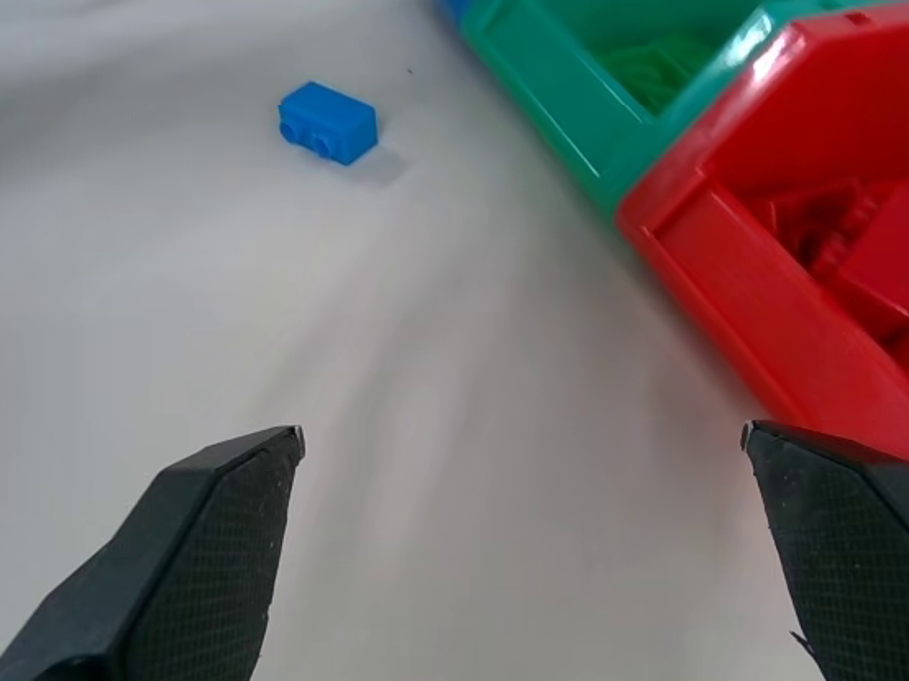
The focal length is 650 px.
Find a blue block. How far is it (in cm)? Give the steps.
Pixel: (325, 122)
Edge pixels: (280, 103), (376, 143)
Size in the image = sqrt((376 - 280)**2 + (143 - 103)**2) = 104 px
Actual size ~ 3.6 cm
Depth = focal length * actual size / size in the image = 650 * 3.6 / 104 = 22.5 cm
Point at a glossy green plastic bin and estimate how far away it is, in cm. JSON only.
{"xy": [598, 99], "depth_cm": 20.2}
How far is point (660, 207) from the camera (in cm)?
17.9
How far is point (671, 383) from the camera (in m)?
0.20
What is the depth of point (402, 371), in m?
0.20
